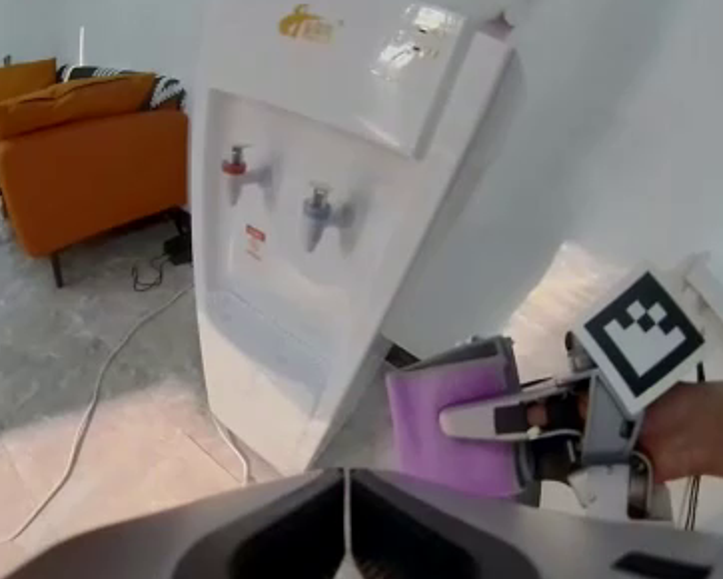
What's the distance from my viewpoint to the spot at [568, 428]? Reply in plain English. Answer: The camera depth at the spot at [568, 428] is 16.7 cm.
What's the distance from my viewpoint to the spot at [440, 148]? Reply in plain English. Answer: The camera depth at the spot at [440, 148] is 20.6 cm.
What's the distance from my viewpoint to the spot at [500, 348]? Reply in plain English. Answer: The camera depth at the spot at [500, 348] is 22.7 cm.
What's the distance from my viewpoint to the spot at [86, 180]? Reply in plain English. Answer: The camera depth at the spot at [86, 180] is 77.1 cm.
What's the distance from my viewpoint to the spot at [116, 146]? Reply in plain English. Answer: The camera depth at the spot at [116, 146] is 81.8 cm.
